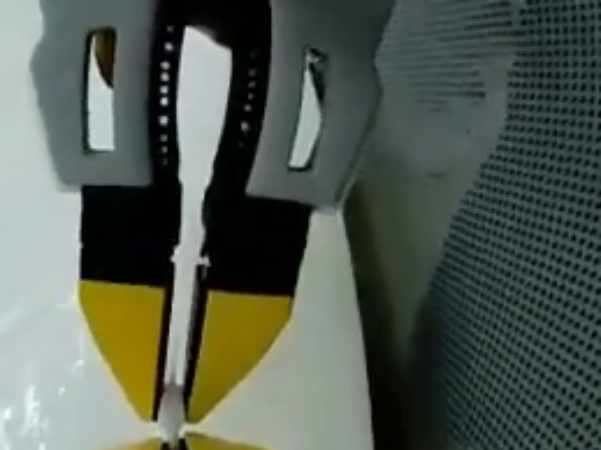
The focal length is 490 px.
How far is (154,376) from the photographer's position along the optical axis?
130mm

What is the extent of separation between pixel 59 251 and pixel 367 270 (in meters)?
0.170

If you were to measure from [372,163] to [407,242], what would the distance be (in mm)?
51

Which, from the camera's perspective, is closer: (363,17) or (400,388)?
(363,17)

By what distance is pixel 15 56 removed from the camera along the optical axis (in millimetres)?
383

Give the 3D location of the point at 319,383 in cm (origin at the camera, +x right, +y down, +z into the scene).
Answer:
(1.0, 6.8, 20.6)

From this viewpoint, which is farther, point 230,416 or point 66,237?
point 66,237

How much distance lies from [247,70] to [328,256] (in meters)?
0.136

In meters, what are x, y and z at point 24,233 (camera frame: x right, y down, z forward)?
(-0.166, 0.006, 0.265)

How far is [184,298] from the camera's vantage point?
0.234 meters

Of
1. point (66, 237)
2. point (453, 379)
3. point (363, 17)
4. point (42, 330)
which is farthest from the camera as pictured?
point (66, 237)

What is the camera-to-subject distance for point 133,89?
0.335ft

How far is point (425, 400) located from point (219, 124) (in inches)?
7.75

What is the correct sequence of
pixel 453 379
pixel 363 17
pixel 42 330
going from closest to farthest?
pixel 363 17, pixel 453 379, pixel 42 330

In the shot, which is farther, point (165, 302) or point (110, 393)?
point (110, 393)

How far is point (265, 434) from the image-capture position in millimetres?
195

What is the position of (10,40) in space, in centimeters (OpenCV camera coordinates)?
(-27.9, -18.8, 40.3)

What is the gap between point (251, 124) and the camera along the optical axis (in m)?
0.115

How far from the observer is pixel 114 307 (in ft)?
0.395

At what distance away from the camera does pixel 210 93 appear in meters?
0.312

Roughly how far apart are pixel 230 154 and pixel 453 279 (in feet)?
0.433

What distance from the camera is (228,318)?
0.413 feet

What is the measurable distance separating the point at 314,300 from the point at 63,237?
149mm
